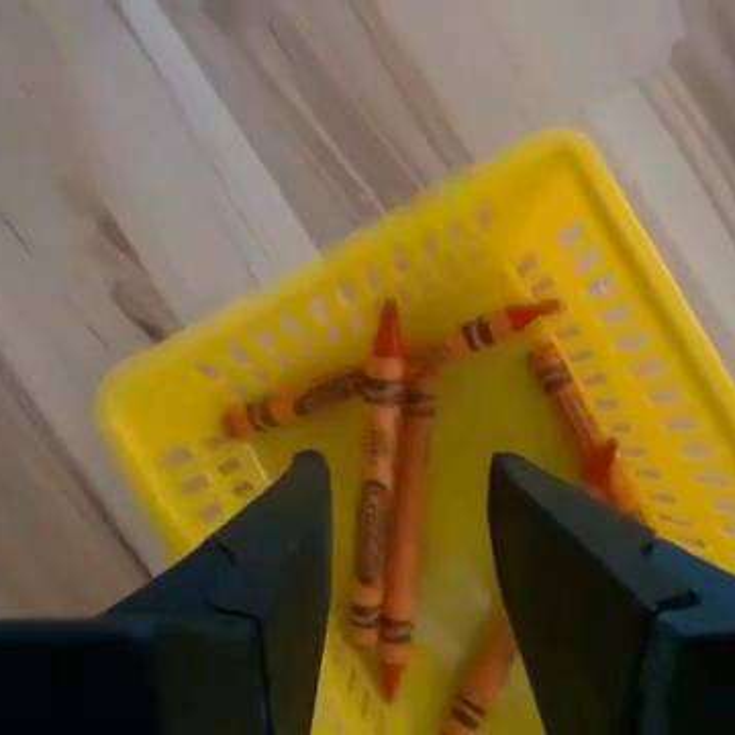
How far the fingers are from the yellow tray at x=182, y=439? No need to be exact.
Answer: About 6 cm
